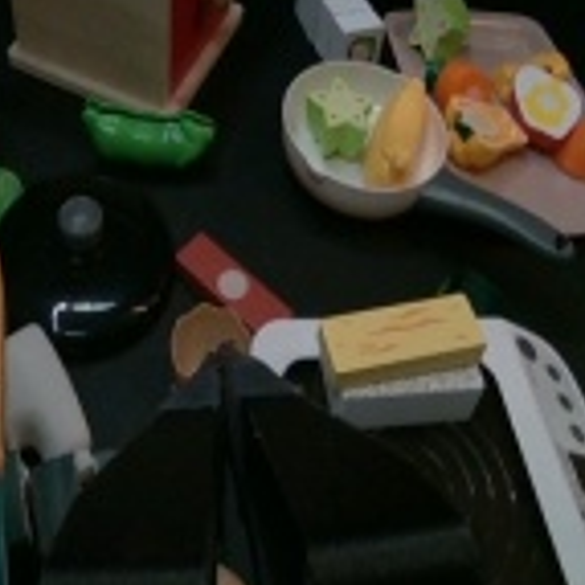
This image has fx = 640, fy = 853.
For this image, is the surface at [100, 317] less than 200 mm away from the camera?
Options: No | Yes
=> No
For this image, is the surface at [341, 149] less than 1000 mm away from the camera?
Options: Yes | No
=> Yes
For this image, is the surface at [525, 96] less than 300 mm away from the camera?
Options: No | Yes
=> No
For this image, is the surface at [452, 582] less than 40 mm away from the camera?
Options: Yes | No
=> No
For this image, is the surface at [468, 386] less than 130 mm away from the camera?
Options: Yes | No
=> No
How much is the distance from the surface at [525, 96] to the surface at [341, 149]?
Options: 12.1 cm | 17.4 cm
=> 17.4 cm
